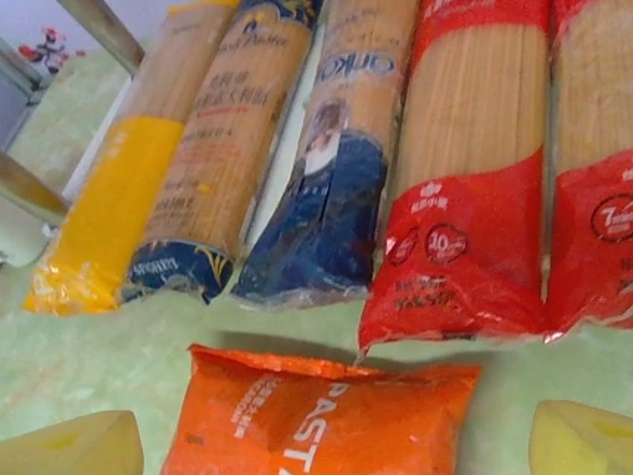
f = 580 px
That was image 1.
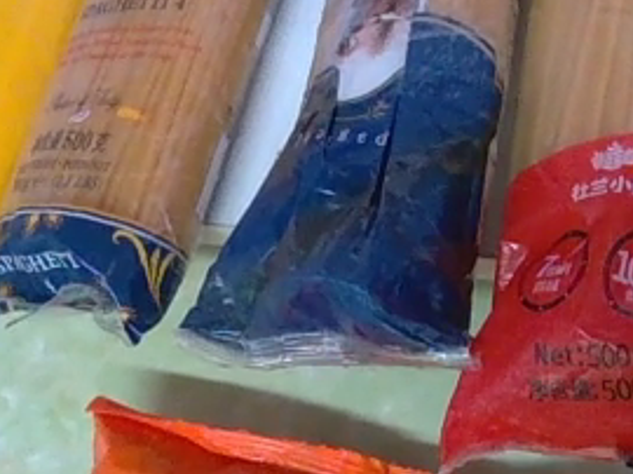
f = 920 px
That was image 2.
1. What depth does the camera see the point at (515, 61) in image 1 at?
29.4 cm
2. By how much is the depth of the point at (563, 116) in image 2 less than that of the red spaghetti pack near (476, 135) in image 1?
5.2 cm
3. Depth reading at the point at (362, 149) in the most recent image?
23.6 cm
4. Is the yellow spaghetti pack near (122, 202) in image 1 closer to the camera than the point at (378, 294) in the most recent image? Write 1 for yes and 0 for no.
0
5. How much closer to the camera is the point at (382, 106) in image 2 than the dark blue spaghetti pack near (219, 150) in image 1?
12.1 cm
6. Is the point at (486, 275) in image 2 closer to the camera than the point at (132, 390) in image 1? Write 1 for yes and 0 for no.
1
